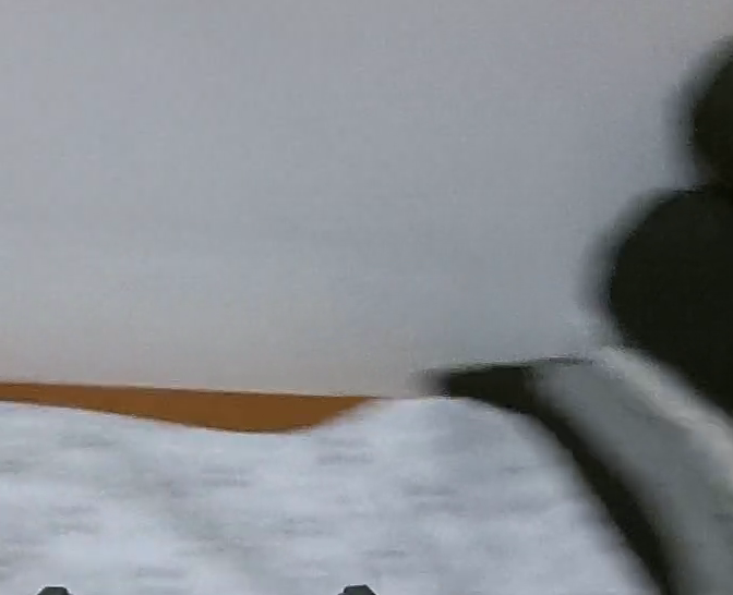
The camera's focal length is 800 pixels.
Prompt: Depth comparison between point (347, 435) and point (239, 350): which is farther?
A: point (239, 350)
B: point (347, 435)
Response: A

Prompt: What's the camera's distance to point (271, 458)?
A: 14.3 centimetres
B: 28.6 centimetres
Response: B

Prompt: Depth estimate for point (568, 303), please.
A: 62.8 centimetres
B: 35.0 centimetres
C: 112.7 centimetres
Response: B

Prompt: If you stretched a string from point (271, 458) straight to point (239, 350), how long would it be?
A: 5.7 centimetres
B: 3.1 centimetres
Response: A

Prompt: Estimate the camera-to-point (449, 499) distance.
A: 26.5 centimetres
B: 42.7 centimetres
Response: A

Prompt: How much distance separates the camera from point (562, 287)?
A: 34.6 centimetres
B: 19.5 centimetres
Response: A

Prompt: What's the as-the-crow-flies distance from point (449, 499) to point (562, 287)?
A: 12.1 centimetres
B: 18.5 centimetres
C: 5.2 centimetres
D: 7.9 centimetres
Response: A

